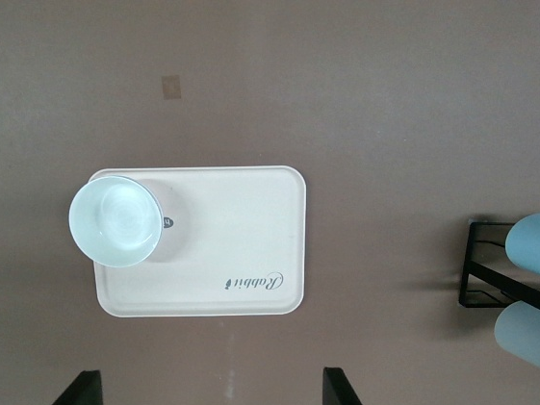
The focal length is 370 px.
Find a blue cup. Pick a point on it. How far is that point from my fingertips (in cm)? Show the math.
Where the fingertips would meet: pixel (214, 376), depth: about 16.4 cm
Blue cup: pixel (528, 240), depth: about 44.8 cm
Forward = object depth - fingertip depth = 44.8 - 16.4 = 28.4 cm
Right of the fingertips: about 36.3 cm
Down from the fingertips: about -5.5 cm
Total distance = sqrt(forward^2 + right^2 + down^2) = sqrt(28.4^2 + 36.3^2 + (-5.5)^2) = 46.4 cm
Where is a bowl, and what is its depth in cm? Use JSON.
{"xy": [115, 219], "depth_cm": 51.9}
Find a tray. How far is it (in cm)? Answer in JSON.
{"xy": [235, 240], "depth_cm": 54.6}
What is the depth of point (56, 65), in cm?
49.2
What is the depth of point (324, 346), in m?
0.59
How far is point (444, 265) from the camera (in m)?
0.56
